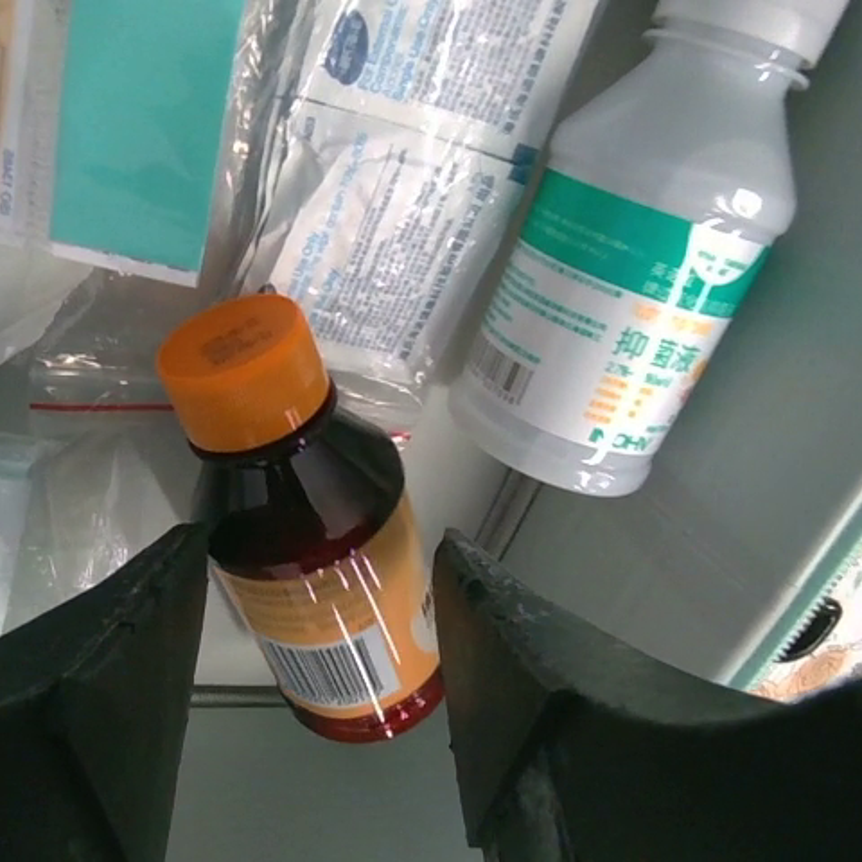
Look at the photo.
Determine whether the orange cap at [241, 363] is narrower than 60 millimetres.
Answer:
Yes.
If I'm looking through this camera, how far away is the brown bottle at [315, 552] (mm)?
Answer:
138 millimetres.
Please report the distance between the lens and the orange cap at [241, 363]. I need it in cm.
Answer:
12.6 centimetres.
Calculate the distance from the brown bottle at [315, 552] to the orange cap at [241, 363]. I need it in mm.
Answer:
37 millimetres.
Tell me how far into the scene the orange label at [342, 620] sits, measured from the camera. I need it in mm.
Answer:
148 millimetres.
